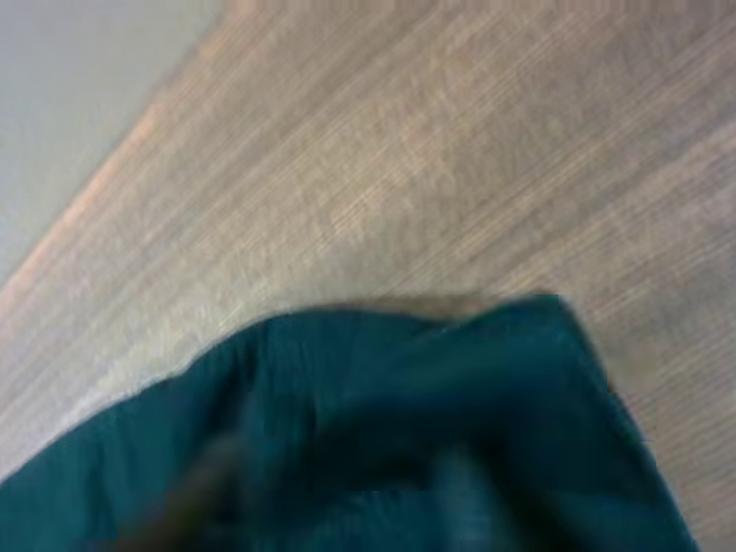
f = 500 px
depth of the spot at pixel (275, 272) relative to the spot at pixel (683, 128), how much more
Use inches.
Answer:
Around 2.9in.
Am I right that the spot at pixel (94, 243) is closer to the camera than the spot at pixel (71, 55), or not?
Answer:
No.
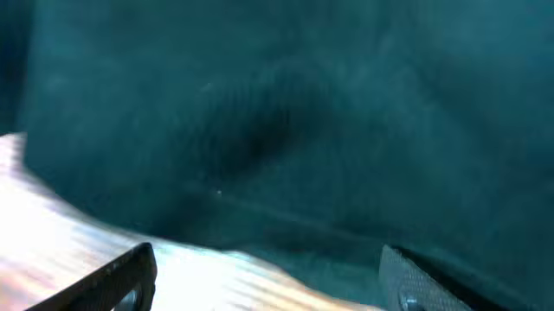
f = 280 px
depth of the spot at pixel (236, 96) relative to the spot at pixel (529, 61), how much more
Use inches.
Answer:
Around 1.5in.
Am I right that the spot at pixel (110, 97) is closer to the camera than the spot at pixel (317, 226), or not?
Answer:
No.
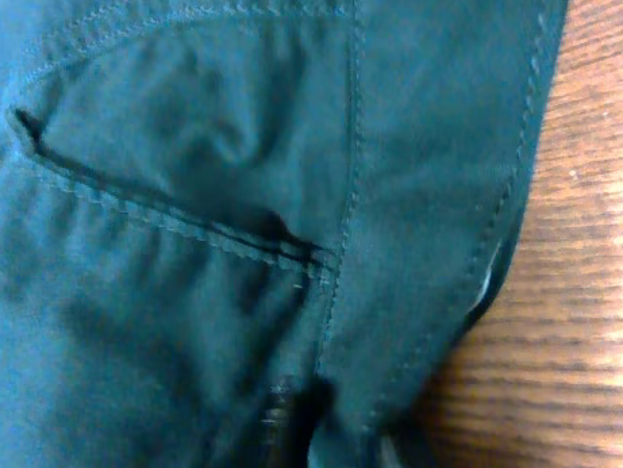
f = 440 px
Am I right that the spot at pixel (589, 79) is closer to the camera than the spot at pixel (289, 318), or not?
Answer:
Yes.
